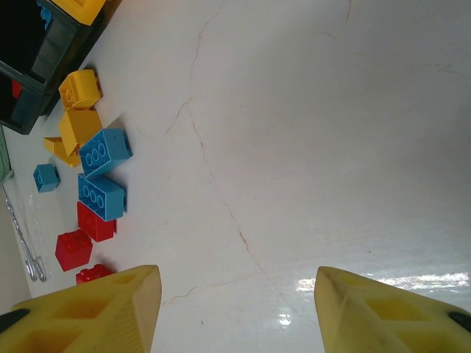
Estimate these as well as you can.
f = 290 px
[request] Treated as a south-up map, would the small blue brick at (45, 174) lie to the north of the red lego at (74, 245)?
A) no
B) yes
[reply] A)
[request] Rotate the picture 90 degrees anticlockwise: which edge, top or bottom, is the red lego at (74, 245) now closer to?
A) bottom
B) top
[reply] A)
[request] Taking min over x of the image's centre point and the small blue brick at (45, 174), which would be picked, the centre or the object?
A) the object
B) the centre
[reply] A)
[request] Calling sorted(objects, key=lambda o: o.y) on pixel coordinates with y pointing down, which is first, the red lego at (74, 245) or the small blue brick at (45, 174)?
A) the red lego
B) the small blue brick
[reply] B)
